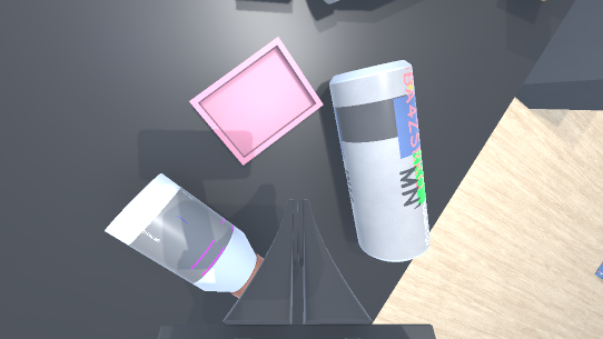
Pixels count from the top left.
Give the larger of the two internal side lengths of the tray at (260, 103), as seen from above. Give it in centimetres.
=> 6
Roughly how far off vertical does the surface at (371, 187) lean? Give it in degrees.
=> 43
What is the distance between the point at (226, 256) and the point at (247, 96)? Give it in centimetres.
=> 11
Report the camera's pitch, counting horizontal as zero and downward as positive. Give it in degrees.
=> 70
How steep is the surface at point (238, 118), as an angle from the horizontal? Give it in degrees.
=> 0
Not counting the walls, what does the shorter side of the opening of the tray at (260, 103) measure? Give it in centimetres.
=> 5
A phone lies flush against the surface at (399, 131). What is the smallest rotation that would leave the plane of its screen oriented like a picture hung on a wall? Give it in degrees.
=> 87
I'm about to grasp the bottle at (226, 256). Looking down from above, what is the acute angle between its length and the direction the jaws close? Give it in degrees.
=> 44
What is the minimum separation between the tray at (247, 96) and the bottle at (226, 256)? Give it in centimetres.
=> 4
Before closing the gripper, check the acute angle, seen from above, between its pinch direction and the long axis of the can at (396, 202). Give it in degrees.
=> 77
